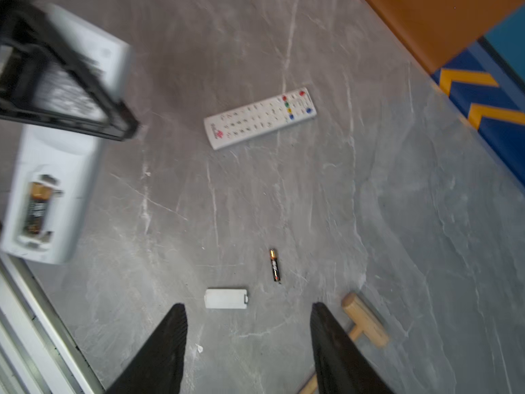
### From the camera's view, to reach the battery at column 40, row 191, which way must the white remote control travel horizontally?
Left.

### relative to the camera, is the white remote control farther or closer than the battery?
Farther.

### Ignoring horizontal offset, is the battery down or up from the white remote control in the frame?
Down.

